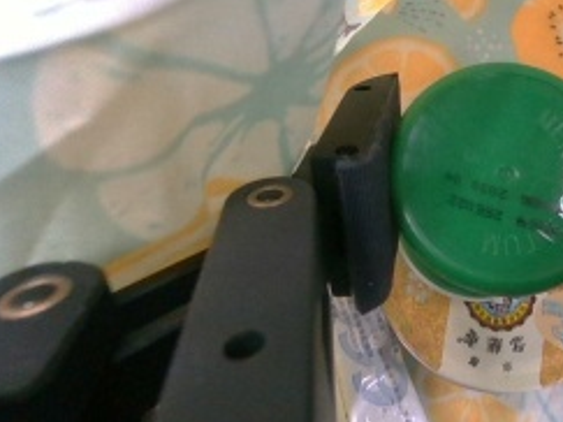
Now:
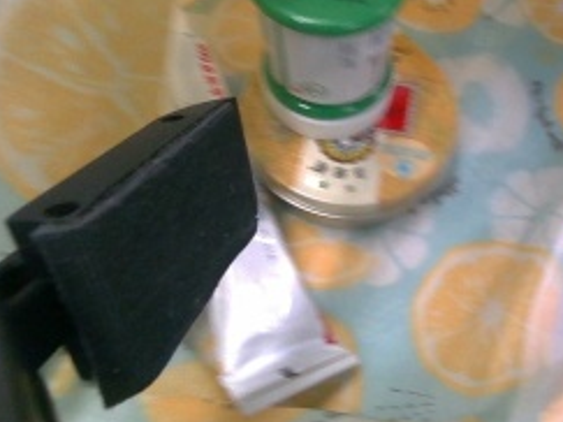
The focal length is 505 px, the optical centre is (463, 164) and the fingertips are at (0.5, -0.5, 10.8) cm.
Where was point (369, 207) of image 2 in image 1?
[527, 385]
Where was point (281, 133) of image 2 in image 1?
[424, 291]
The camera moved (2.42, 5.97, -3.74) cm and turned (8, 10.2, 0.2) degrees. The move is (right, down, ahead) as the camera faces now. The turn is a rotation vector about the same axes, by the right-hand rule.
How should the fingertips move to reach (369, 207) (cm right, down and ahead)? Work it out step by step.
Same point in image 1: (527, 385)
Lens distortion: small
Corrected for the turn = (527, 385) rotated by (-8, -10.2, -0.2) degrees = (439, 473)
Parallax in y = 473 - 207 = 266 px
Pixels from centre = 473 - 164 = 309 px
Depth = (focal length × move down - pixels from centre × move ahead) / parallax = (505 × 5.97 - 309 × (-3.74)) / 266 = (3014.85 - (-1155.66)) / 266 = 4170.51 / 266 = 15.7 cm
Right of the camera = (x - centre x) × depth / focal length = (369 - 463) × 15.7 / 505 = -2.9 cm
Down from the camera = (y - centre y) × depth / focal length = (207 - 164) × 15.7 / 505 = 1.3 cm
Offset = (right, down, depth) - fingertips = (-2.9, 1.3, 15.7) - (0.5, -0.5, 10.8) = (-3.4, 1.8, 4.9) cm
Between the fingers? no
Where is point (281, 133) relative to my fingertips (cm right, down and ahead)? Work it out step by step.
Same point in image 1: (424, 291)
Lens distortion: small
Corrected for the turn = (424, 291) rotated by (-8, -10.2, -0.2) degrees = (328, 375)
Parallax in y = 375 - 133 = 242 px
Pixels from centre = 375 - 164 = 211 px
Depth = (focal length × move down - pixels from centre × move ahead) / parallax = (505 × 5.97 - 211 × (-3.74)) / 242 = (3014.85 - (-789.14)) / 242 = 3803.99 / 242 = 15.7 cm
Right of the camera = (x - centre x) × depth / focal length = (281 - 463) × 15.7 / 505 = -5.7 cm
Down from the camera = (y - centre y) × depth / focal length = (133 - 164) × 15.7 / 505 = -1.0 cm
Offset = (right, down, depth) - fingertips = (-5.7, -1.0, 15.7) - (0.5, -0.5, 10.8) = (-6.2, -0.5, 4.9) cm
Between the fingers? no
